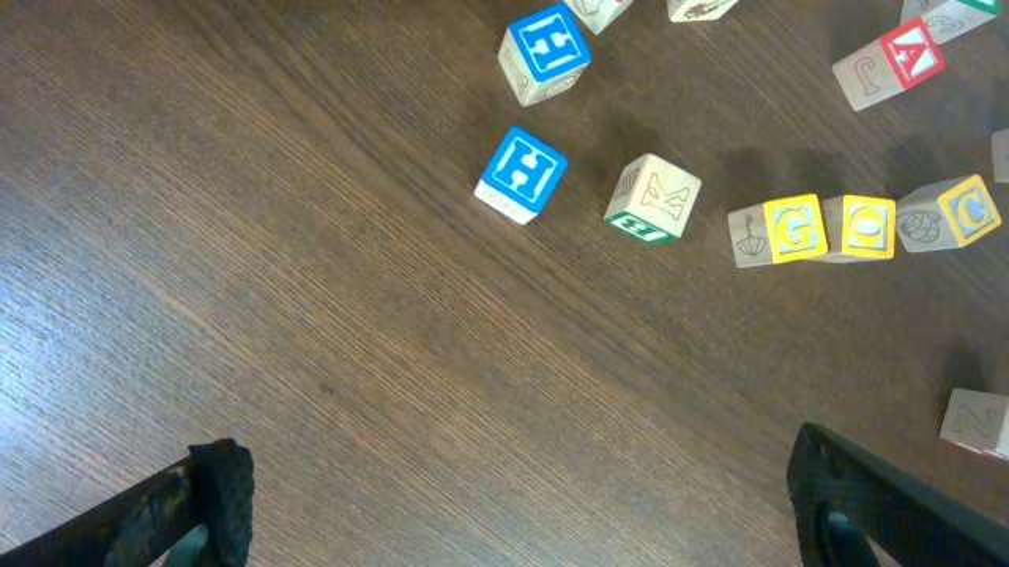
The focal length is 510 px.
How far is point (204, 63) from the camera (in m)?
0.234
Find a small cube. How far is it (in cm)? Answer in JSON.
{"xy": [544, 55], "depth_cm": 23.0}
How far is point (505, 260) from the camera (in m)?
0.254
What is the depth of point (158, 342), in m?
0.226
